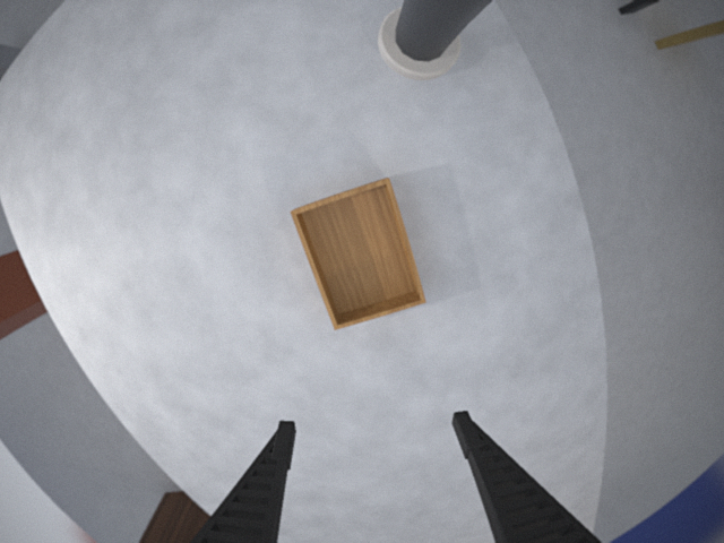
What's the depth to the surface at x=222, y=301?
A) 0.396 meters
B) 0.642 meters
A)
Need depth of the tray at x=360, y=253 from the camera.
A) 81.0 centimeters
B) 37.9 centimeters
B)
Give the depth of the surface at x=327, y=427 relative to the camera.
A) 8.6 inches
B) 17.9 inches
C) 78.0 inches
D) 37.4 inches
B)
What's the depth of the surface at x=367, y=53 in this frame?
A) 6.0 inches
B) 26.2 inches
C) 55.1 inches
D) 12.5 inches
D)
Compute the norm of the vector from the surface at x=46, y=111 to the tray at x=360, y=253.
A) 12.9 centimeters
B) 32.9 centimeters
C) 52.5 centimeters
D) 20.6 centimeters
C)
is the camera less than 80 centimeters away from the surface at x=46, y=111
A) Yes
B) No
A)
